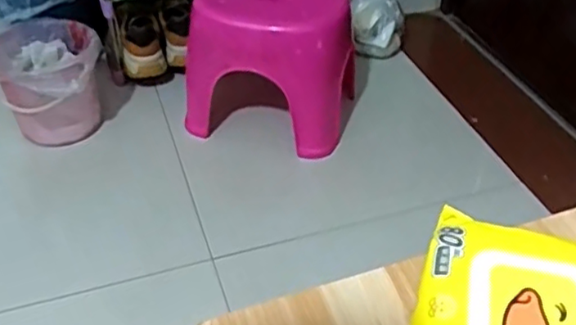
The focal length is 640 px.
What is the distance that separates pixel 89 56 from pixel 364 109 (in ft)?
1.92

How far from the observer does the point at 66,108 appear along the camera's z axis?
124.2 centimetres

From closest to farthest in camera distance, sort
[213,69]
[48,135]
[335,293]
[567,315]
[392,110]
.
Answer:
[567,315], [335,293], [213,69], [48,135], [392,110]

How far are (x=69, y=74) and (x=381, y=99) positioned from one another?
67.9 centimetres

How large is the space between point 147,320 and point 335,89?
0.53m

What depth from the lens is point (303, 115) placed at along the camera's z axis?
120.7 cm

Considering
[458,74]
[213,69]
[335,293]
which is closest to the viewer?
[335,293]

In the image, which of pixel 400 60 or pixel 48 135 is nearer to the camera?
pixel 48 135

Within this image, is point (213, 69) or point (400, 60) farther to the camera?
point (400, 60)

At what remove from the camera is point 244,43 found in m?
1.14

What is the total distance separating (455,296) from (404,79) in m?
1.24

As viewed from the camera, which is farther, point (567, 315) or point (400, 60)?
point (400, 60)

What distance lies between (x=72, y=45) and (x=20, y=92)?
162 millimetres

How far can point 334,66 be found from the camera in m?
1.16

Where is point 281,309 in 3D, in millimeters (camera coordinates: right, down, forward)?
(-4, 86, 373)

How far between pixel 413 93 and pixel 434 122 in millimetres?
92

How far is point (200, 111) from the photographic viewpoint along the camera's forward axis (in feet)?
4.15

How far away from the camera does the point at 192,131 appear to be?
1.30 m

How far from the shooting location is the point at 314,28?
115.6 centimetres

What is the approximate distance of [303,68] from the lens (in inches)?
45.61

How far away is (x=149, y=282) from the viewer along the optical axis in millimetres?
1051

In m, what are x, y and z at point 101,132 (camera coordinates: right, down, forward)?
(-0.381, -0.062, 1.306)

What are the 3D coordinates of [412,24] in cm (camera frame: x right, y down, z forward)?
(34.2, -37.9, 173.2)
